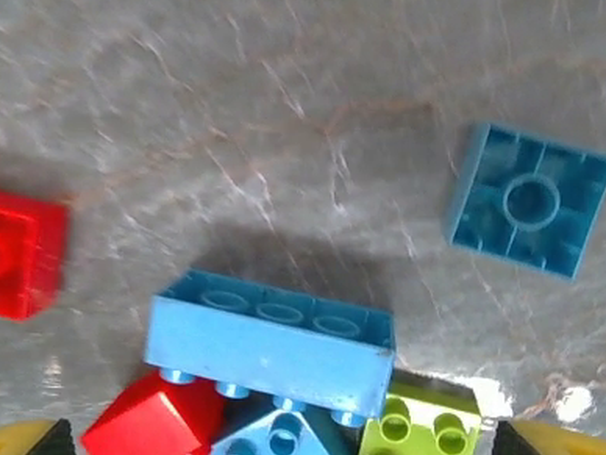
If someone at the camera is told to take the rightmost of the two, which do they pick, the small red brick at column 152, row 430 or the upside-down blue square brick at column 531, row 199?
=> the upside-down blue square brick
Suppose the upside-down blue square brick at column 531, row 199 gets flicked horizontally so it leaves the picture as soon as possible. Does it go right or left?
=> right
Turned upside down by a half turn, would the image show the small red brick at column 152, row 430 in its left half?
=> no
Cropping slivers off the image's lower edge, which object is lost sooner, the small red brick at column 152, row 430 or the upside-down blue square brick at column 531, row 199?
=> the small red brick
